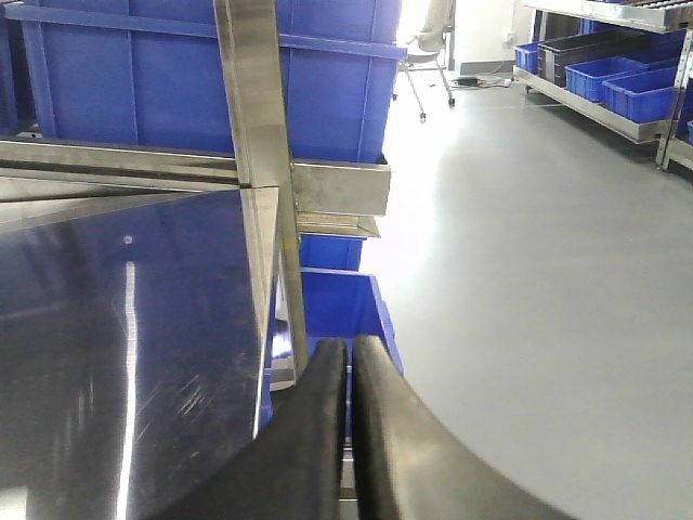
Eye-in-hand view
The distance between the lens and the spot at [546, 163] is 2.97 meters.
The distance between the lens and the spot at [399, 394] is 0.09 meters.
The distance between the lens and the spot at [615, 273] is 1.93 meters.
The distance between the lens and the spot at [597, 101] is 3.22 meters.
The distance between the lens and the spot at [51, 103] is 0.69 meters.
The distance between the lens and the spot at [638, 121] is 2.84 meters.
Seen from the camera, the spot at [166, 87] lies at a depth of 0.69 meters.
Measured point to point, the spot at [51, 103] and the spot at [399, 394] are 0.74 meters apart.
